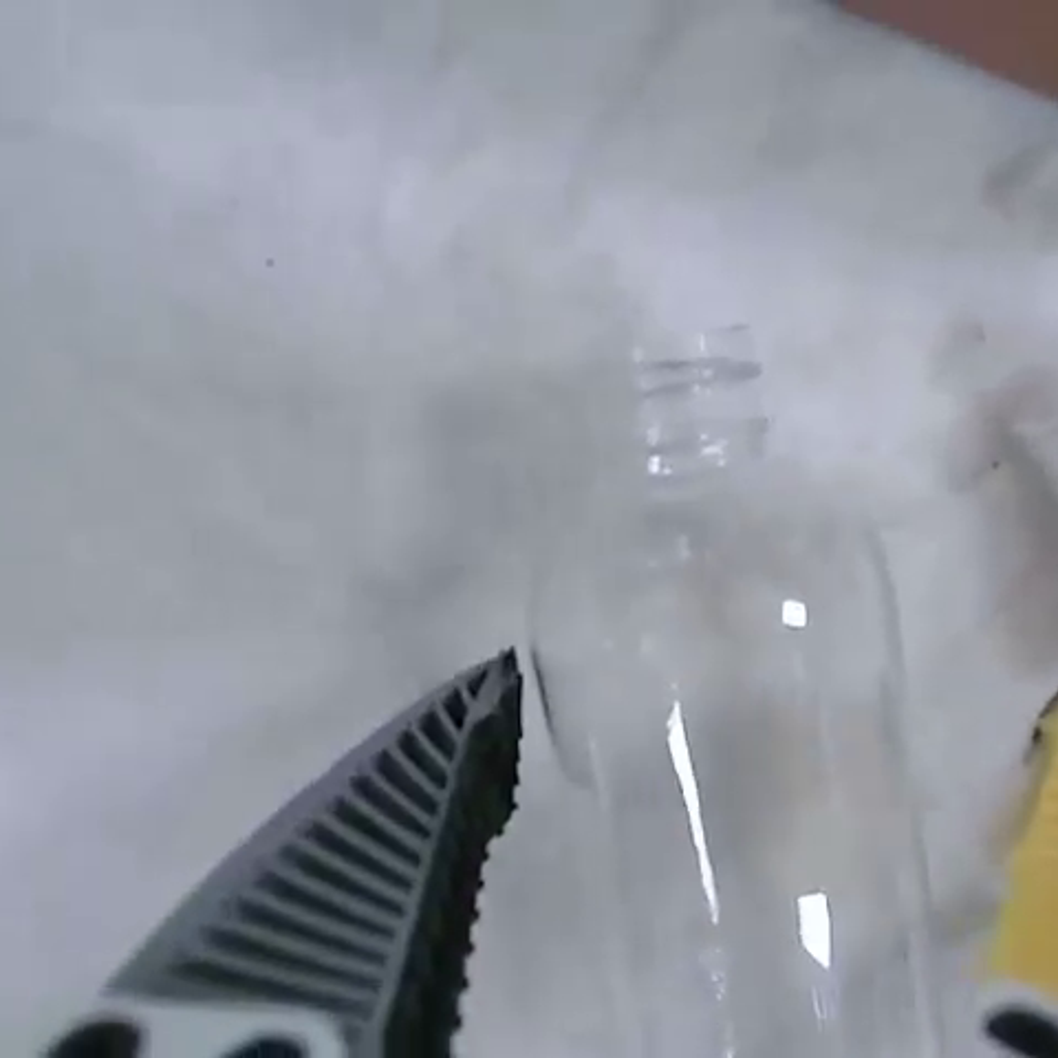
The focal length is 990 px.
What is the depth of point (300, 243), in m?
0.131
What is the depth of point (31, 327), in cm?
12.7
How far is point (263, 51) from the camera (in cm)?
12.8
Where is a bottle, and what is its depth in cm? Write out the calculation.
Position in the image: (715, 633)
Endpoints: (546, 721), (897, 684)
Size in the image = sqrt((897 - 546)**2 + (721 - 684)**2) = 353 px
Actual size ~ 5.4 cm
Distance from the camera = focal length * actual size / size in the image = 990 * 5.4 / 353 = 15.1 cm
